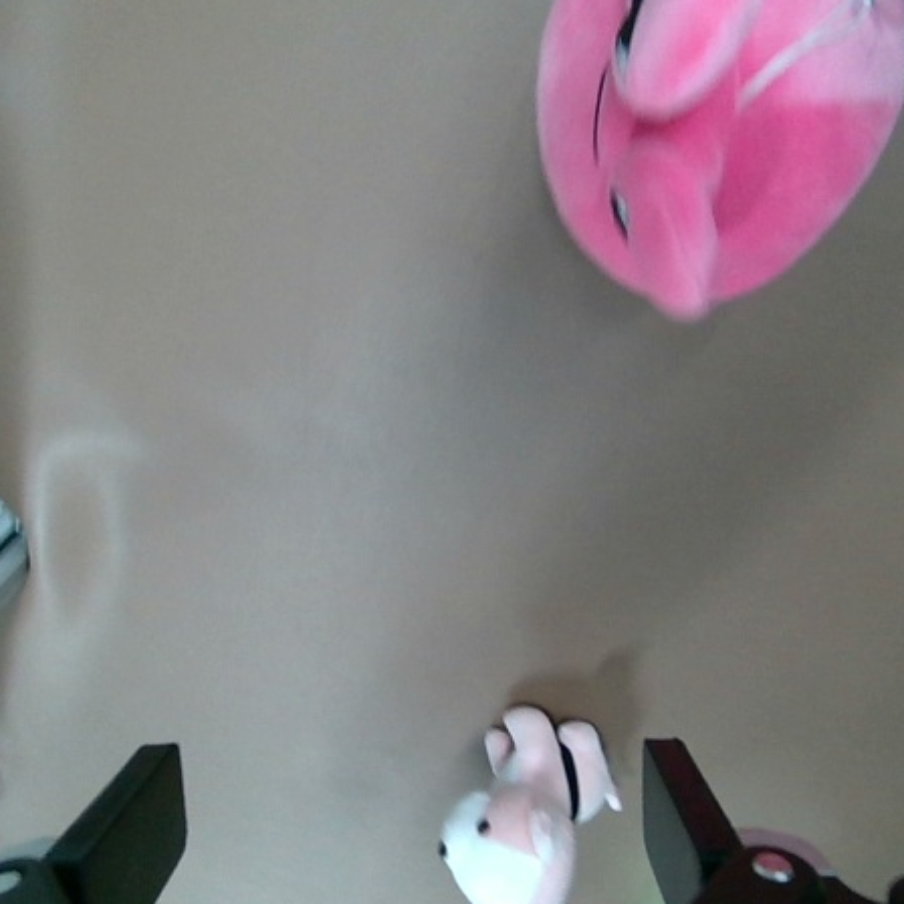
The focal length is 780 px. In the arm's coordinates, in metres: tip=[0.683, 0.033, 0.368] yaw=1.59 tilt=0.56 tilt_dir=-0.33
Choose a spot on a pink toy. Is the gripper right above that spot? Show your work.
Pink toy: pixel (723, 134)
Spot straight below the gripper: (574, 197)
Error right in the image ≈ 0.062 m
Error up in the image ≈ 0.075 m
Image right, in the arm's axes = (cos(yaw), sin(yaw)) = (cos(1.59), sin(1.59)) = (-0.019, 1.000)
Image up, in the arm's axes = (-sin(yaw), cos(yaw)) = (-1.000, -0.019)
Move = error right × image right + error up × image up = 0.062 × (-0.019, 1.000) + 0.075 × (-1.000, -0.019) = (-0.076, 0.061) m
Target = tip + move = (0.683, 0.033) + (-0.076, 0.061) = (0.607, 0.094) m
Length of the move = √((-0.076)² + 0.061²) = 0.097 m
Lined up (within 0.02 m)? 0.097 ≥ 0.02, so no
